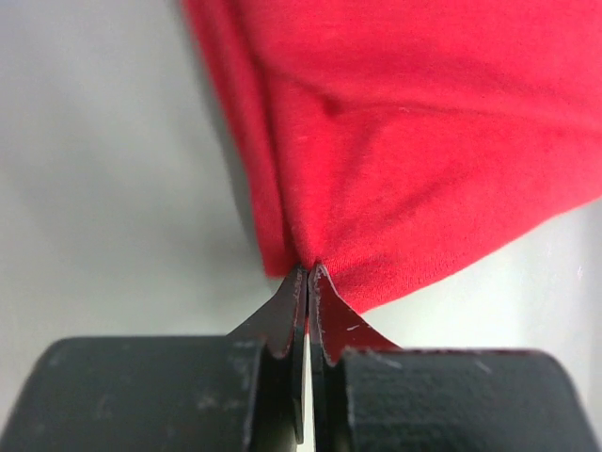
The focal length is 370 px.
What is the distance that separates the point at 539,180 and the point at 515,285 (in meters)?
0.070

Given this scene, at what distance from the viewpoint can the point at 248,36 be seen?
126 mm

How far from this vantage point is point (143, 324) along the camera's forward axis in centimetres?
13.5

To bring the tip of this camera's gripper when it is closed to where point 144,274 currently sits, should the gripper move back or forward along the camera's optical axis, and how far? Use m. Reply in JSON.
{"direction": "back", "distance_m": 0.019}

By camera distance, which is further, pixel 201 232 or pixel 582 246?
pixel 582 246

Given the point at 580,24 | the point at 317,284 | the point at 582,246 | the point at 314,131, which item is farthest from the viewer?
the point at 582,246

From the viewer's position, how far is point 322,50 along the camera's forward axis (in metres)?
0.135

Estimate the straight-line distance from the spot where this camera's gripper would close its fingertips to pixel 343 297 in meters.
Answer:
0.021

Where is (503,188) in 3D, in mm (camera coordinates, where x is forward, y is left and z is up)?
(178, -98, 18)

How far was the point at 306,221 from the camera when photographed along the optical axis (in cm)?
14.4

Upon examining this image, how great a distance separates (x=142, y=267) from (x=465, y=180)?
0.142 m

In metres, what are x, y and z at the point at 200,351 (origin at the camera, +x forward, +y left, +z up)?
(0.034, 0.009, -0.012)

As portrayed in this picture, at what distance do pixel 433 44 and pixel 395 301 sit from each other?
0.387 ft

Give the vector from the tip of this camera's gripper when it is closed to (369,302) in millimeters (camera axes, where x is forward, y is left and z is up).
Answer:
(13, -28, -15)

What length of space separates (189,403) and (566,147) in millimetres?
218

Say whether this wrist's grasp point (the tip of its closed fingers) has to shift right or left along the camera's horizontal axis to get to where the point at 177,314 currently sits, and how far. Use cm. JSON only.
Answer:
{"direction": "left", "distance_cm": 4.8}

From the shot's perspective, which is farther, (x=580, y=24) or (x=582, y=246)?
(x=582, y=246)

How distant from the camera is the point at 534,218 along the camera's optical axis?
191 millimetres

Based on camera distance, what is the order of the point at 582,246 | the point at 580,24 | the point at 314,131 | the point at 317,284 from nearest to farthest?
the point at 317,284, the point at 314,131, the point at 580,24, the point at 582,246

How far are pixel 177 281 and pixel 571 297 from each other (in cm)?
26.2

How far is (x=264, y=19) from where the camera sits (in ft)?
0.411

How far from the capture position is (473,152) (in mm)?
168

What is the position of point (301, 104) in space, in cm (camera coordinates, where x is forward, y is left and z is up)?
(13.8, 0.0, 4.5)

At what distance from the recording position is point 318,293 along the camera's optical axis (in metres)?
0.112

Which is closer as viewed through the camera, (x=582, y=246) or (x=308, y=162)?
(x=308, y=162)

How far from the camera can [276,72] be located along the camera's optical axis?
0.133 metres

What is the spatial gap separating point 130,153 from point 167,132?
0.014 meters
